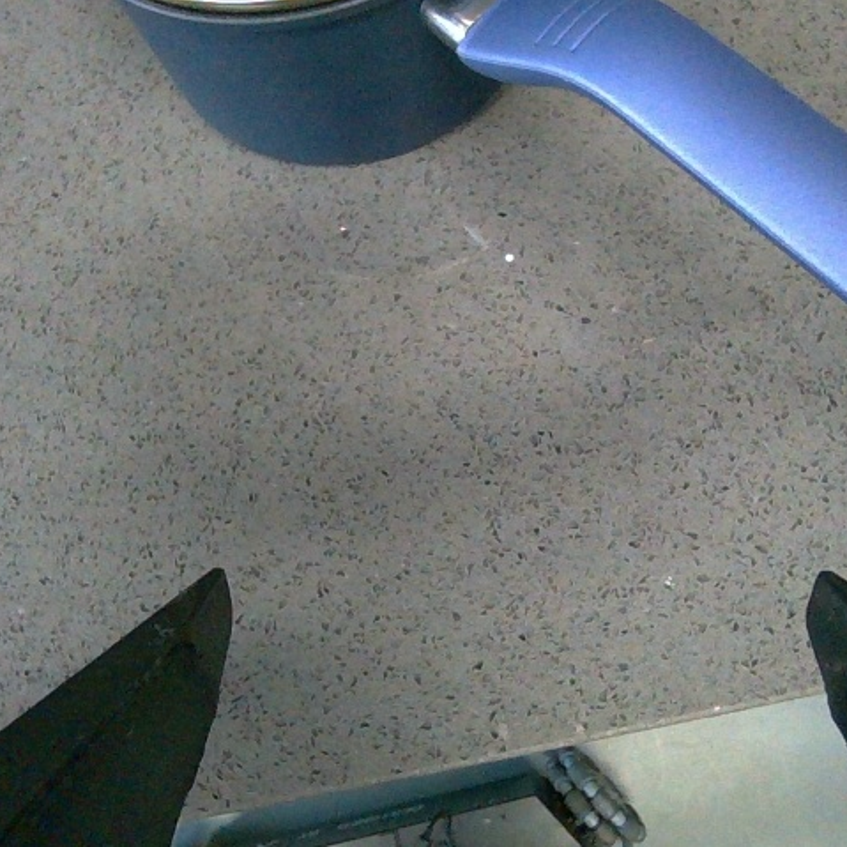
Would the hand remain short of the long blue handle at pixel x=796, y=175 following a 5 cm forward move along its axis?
Yes.
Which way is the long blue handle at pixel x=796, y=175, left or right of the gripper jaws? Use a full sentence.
The side of the gripper that the long blue handle at pixel x=796, y=175 is on is the right.
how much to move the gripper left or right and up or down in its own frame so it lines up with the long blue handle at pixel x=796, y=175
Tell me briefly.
Move the gripper 7.2 cm right and 4.0 cm up.
